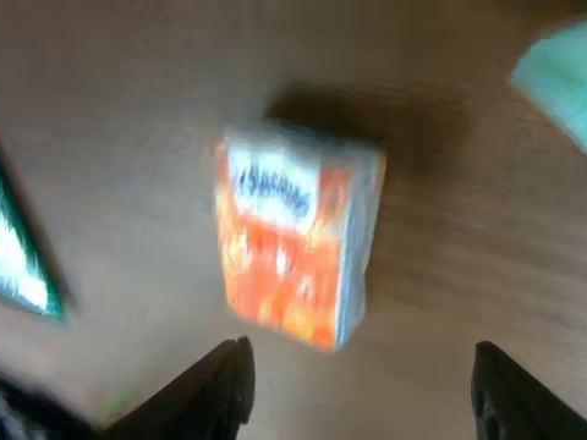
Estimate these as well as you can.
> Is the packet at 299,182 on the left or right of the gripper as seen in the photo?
left
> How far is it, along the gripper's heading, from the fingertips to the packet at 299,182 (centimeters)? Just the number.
2.7
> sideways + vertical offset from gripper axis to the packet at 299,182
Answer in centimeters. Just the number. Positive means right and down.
(-1.4, -3.6)
